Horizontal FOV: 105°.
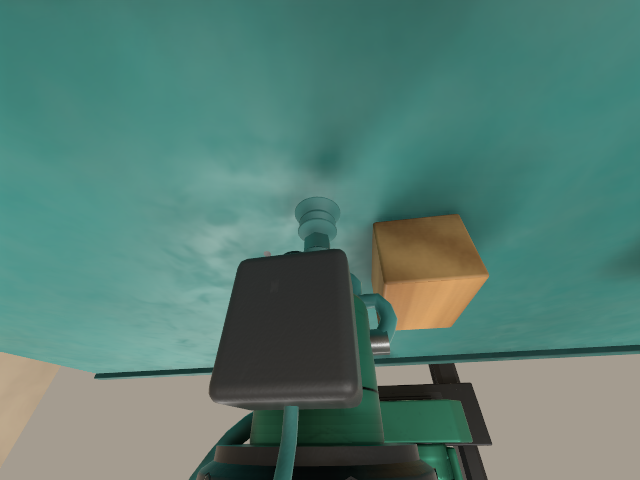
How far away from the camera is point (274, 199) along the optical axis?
0.497 feet

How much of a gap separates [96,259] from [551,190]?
32.8 cm

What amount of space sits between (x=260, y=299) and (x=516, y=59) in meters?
0.130

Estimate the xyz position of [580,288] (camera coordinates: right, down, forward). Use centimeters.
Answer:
(25.9, 4.8, 24.5)

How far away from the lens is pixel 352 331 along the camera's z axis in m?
0.054

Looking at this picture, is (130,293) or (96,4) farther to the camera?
(130,293)

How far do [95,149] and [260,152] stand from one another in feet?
0.272

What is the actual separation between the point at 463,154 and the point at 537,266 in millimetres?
157

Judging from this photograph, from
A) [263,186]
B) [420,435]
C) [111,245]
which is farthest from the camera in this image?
[420,435]

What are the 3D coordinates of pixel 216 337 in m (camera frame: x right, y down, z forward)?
(-0.149, 0.141, 0.356)

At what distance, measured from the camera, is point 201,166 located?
13.3 cm

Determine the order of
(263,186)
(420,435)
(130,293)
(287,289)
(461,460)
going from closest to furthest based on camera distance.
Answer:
(287,289) < (263,186) < (130,293) < (420,435) < (461,460)

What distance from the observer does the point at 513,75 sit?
0.329 ft

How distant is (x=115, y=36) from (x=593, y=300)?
1.424 feet

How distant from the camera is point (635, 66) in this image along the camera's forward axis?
98 millimetres

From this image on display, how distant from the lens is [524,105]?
0.109 meters

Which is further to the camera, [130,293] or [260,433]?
[130,293]

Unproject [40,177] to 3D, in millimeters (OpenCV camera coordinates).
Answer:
(-156, -35, 138)

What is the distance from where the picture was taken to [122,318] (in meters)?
0.298

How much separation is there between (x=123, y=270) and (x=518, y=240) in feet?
1.054

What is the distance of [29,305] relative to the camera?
268mm

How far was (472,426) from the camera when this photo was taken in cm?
78.8

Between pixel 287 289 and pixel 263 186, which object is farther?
pixel 263 186
